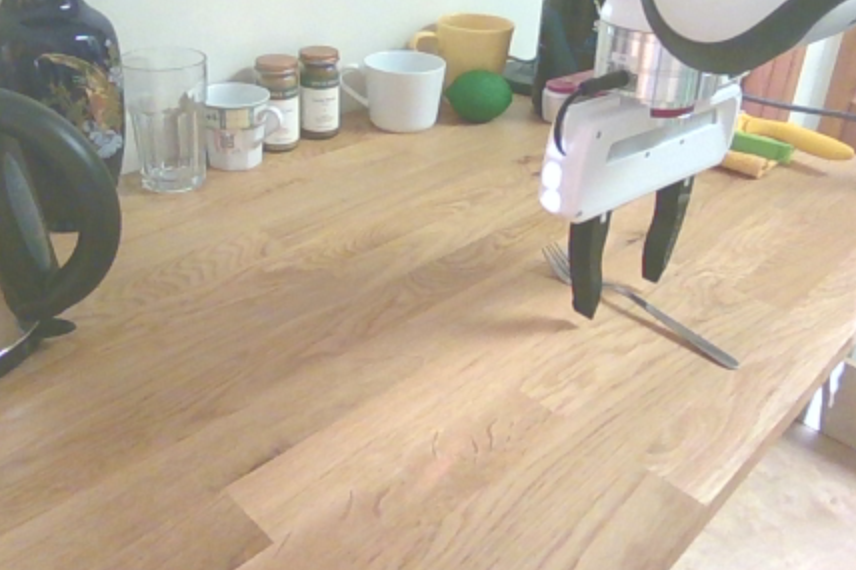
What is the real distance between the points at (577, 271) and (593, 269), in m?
0.018
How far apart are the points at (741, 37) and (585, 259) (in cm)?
23.7
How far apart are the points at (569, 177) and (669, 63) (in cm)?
10.0
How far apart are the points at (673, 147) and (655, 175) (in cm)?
2.6
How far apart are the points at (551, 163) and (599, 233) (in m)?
0.075
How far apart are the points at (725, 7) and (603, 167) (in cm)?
16.5
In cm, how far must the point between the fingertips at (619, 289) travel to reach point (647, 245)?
4.8
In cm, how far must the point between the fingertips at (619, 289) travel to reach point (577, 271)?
6.1
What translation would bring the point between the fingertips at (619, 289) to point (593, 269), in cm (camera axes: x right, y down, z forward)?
-3.4, -2.2, -5.5
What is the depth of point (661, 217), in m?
0.638
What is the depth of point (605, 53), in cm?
54.6
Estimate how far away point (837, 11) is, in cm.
40.7
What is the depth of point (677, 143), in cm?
58.3
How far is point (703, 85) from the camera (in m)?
0.530
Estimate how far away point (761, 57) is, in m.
0.398
